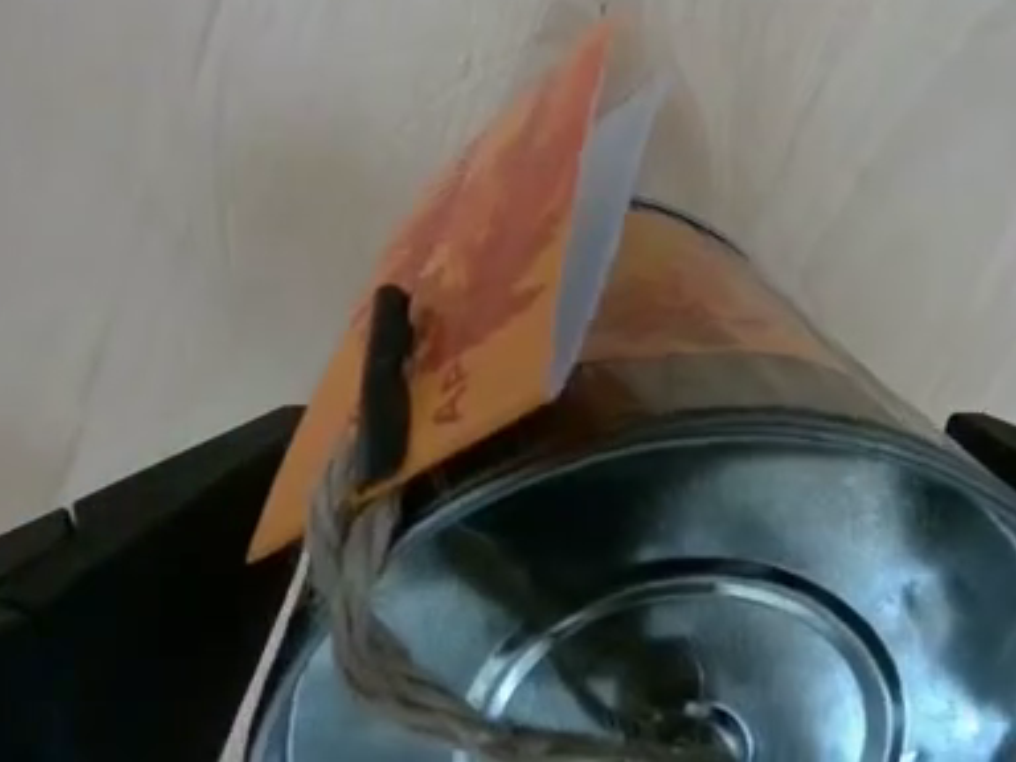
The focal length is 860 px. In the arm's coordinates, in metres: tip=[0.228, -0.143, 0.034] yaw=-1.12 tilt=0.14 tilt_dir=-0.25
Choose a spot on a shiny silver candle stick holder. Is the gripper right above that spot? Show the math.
Shiny silver candle stick holder: pixel (755, 527)
Spot straight below the gripper: (626, 446)
Gap right in the picture ≈ 0.004 m
Gap up in the picture ≈ 0.008 m, ignoring height (the point only appears below the landing spot because of the viewpoint)
Picture right, in the arm's axes = (cos(yaw), sin(yaw)) = (cos(-1.12), sin(-1.12)) = (0.436, -0.900)
Picture up, in the arm's axes = (-sin(yaw), cos(yaw)) = (0.900, 0.436)
Move = gap right × picture right + gap up × picture up = 0.004 × (0.436, -0.900) + 0.008 × (0.900, 0.436) = (0.009, 0.000) m
Target = tip + move = (0.228, -0.143) + (0.009, 0.000) = (0.237, -0.143) m
Distance to move = √(0.009² + 0.000²) = 0.009 m
Lined up (within 0.02 m)? 0.009 < 0.02, so yes
